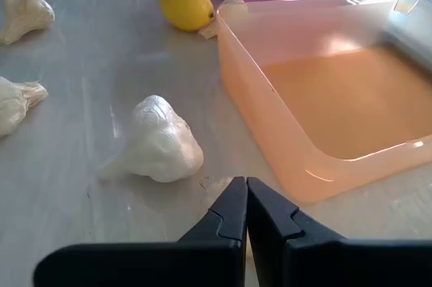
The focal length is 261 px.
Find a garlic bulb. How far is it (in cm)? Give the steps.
Location: (156, 147)
Endpoints: (127, 136), (194, 173)
Size in pixels = √((194 − 127)² + (173 − 136)²) = 77 px
Real size ≈ 5.1 cm
Distance = focal length × real size / size in pixels = 261 × 5.1 / 77 = 17.3 cm
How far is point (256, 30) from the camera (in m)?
0.262
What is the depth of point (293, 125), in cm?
15.5
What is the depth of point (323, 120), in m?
0.254
